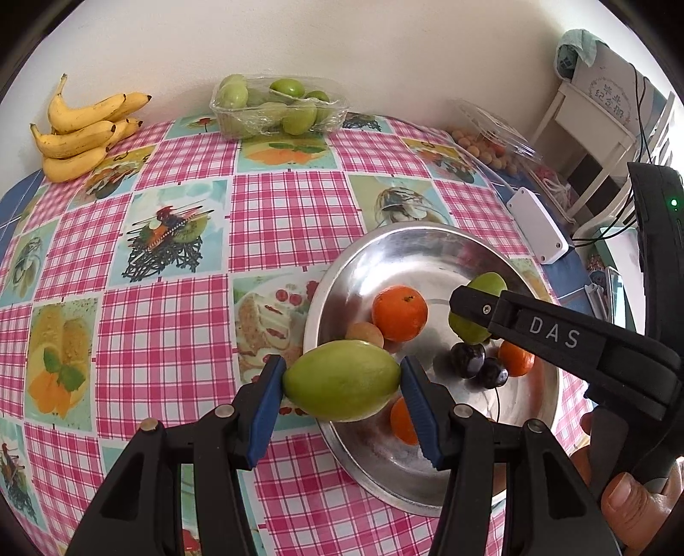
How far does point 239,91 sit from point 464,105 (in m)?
0.390

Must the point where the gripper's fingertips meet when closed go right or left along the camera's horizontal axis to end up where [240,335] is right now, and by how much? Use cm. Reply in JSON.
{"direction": "left", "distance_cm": 7.1}

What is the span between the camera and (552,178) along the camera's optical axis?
17.05 inches

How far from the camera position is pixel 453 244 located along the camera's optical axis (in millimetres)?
227

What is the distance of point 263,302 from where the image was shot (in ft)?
0.621

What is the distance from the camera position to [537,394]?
18.0cm

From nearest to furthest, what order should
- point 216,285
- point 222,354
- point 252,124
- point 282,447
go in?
point 282,447 < point 222,354 < point 216,285 < point 252,124

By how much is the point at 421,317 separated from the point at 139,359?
0.207 metres

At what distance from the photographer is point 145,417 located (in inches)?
5.07

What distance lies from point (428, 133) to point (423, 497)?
51.5 cm

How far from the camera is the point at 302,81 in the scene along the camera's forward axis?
0.311 m

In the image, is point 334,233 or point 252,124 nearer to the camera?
point 334,233

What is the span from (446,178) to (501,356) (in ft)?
0.832

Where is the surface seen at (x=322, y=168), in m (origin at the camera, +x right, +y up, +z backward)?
(-0.021, 0.143, -0.275)

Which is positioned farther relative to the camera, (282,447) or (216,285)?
(216,285)

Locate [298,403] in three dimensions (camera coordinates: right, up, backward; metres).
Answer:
(-0.019, -0.048, -0.107)

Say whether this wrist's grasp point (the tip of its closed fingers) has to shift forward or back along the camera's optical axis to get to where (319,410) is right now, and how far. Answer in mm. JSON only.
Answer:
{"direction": "back", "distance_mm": 25}

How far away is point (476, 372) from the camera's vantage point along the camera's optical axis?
0.175 meters

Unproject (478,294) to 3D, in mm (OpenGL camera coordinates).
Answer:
(79, 0, -135)

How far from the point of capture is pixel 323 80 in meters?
0.319

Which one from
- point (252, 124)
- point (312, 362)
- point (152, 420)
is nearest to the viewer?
point (152, 420)

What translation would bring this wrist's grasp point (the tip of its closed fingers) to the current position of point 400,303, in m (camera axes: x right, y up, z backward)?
(0.040, 0.028, -0.042)

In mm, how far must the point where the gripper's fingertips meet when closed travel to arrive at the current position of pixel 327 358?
25

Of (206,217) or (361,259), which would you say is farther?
(206,217)

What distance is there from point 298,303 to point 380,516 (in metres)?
0.168

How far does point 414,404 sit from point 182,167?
0.325m

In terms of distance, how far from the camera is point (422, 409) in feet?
0.278
